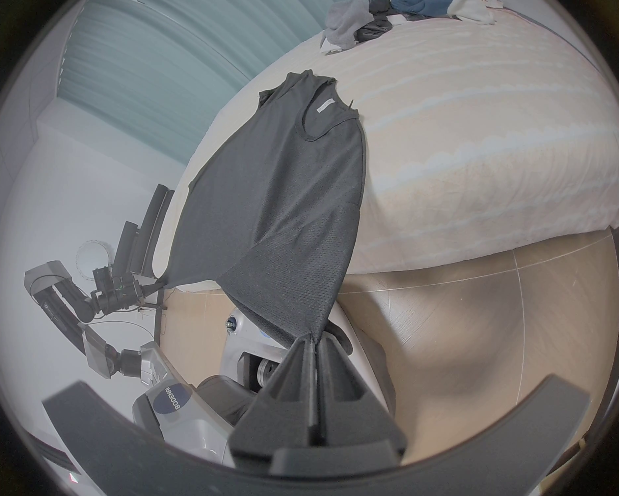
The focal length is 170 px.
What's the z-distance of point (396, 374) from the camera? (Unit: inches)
It's about 15.1 in away.
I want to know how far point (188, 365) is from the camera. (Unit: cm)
Looks like 109.4 cm.
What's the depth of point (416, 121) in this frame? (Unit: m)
Somewhere near 0.129 m.
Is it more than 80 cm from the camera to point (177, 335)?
yes
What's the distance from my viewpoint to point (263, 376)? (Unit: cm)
Somewhere near 40.1 cm.
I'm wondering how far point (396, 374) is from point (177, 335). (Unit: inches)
About 73.9 in.
